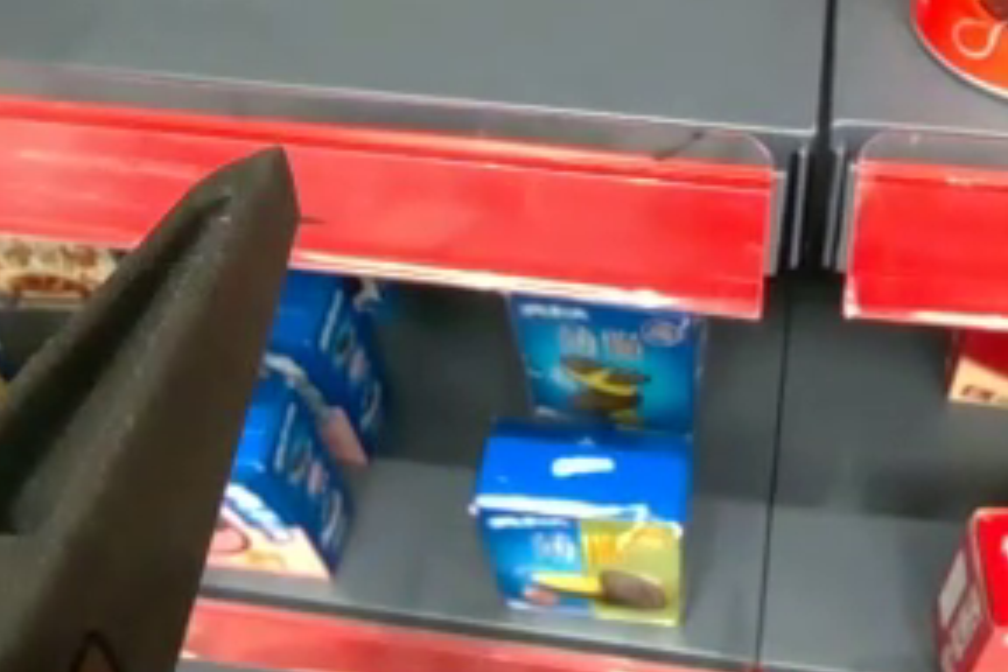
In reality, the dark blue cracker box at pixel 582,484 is 0.092 meters wide.
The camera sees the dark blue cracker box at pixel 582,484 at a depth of 0.498 meters.
